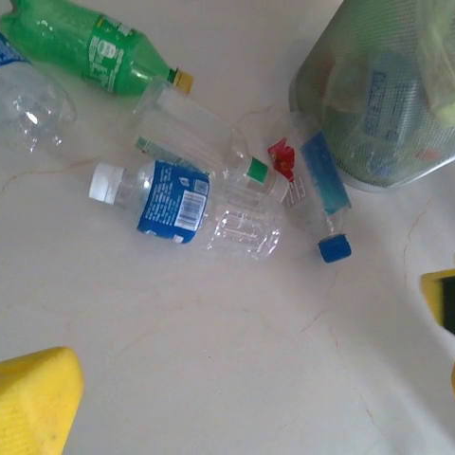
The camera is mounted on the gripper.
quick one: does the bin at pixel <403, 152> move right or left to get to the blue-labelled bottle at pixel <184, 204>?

left

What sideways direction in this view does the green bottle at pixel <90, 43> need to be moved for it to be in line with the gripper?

right

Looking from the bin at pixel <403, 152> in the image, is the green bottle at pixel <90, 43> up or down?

up

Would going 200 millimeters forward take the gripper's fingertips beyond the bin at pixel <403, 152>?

no

